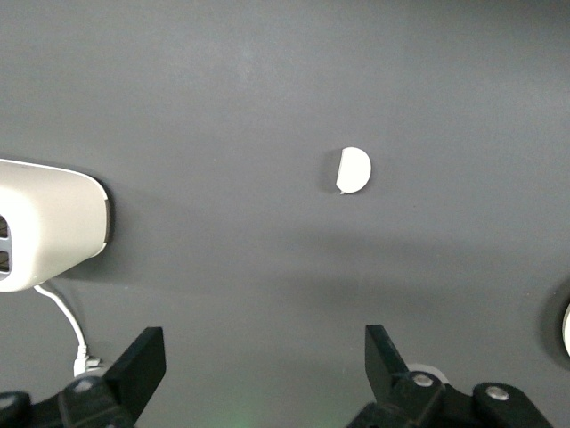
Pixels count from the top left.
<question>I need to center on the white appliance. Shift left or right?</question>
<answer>Left</answer>
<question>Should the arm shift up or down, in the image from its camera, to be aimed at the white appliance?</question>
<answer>Up</answer>
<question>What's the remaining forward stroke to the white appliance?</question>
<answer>0.232 metres</answer>
